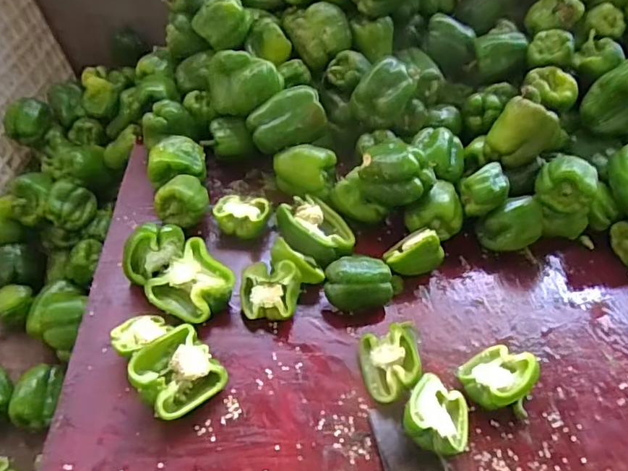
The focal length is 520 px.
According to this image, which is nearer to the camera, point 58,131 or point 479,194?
point 479,194

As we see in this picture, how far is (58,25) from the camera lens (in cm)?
123.1

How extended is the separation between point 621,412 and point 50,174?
3.259ft

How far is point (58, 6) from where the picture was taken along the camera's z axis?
1208 mm

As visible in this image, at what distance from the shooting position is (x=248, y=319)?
647 mm

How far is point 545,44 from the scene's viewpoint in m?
0.834

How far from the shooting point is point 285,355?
614mm

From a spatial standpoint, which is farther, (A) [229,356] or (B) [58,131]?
(B) [58,131]

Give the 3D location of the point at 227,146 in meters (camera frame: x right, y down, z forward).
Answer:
(-0.137, -0.141, 0.815)

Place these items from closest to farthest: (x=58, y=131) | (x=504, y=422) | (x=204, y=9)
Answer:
(x=504, y=422)
(x=204, y=9)
(x=58, y=131)

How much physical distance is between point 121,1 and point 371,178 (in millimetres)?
901

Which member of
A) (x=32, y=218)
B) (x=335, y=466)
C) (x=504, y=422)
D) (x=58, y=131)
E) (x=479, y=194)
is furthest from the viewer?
(x=58, y=131)

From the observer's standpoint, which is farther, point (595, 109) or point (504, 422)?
point (595, 109)

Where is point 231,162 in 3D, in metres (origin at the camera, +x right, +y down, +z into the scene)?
(-0.136, -0.121, 0.848)

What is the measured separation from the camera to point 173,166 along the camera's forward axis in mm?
737

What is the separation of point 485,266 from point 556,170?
0.167 meters

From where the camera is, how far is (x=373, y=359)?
0.604 m

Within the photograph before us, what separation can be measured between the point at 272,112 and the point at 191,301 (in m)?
0.310

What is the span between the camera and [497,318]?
695mm

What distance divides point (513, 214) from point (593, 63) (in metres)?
0.336

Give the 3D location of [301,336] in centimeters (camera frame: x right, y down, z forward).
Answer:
(-1.5, 12.4, 63.9)

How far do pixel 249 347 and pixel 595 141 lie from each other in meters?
0.658

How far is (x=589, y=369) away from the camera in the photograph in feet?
2.156
